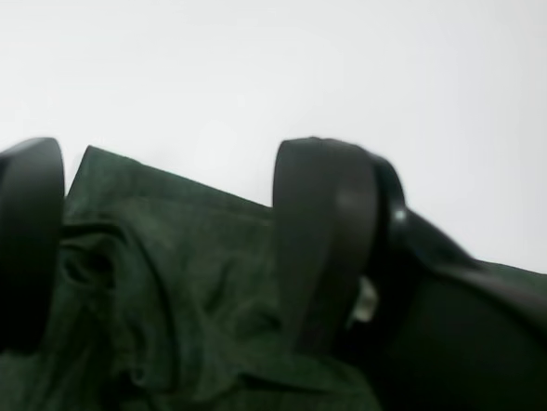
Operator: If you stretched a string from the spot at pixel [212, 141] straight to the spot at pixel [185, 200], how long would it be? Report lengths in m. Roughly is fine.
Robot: I get 0.03 meters.
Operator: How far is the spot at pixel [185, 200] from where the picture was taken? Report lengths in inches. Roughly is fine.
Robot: About 8 inches.
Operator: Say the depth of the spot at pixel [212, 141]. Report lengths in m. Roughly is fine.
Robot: The spot at pixel [212, 141] sits about 0.21 meters away.
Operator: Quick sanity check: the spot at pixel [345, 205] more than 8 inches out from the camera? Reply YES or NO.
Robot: NO
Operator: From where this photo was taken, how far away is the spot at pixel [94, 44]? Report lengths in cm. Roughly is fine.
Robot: Approximately 21 centimeters.
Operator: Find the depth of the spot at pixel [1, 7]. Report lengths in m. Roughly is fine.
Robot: Estimated at 0.20 meters.
